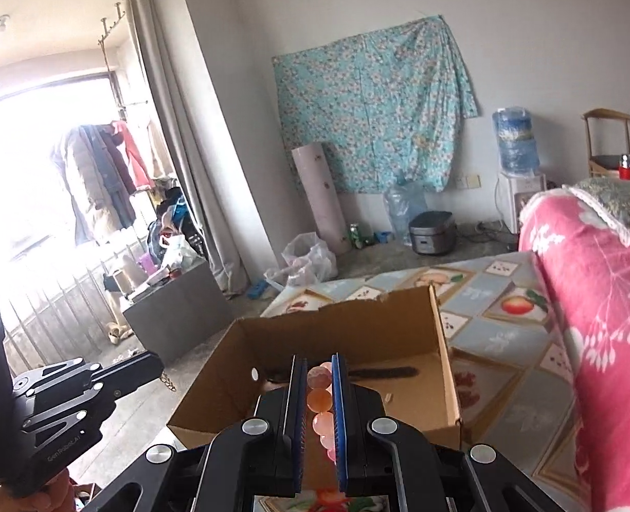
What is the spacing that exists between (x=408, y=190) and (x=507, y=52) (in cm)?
118.0

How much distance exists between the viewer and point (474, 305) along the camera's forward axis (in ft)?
1.50

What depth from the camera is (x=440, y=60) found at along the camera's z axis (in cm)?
160.0

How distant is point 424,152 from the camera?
1.91 meters

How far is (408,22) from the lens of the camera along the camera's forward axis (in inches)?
61.32

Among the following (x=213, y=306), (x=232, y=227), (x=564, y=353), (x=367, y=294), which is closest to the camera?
(x=564, y=353)

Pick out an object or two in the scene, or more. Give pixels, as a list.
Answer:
- gold chain (167, 382)
- cardboard box (443, 360)

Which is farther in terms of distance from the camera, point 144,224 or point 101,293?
point 144,224

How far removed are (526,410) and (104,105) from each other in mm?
3326

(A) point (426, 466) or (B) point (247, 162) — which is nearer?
(A) point (426, 466)

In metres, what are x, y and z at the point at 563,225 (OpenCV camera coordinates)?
(0.520, -0.080, 0.512)

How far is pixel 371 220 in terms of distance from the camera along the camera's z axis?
2266 millimetres

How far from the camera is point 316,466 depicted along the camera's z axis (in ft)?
0.78

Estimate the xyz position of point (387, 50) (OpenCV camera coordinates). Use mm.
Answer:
(447, -1345, 1700)

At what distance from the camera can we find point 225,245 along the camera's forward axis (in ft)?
6.74

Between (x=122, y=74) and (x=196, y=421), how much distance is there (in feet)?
10.97

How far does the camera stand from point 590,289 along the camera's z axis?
0.34 meters

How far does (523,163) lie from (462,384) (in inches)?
67.55
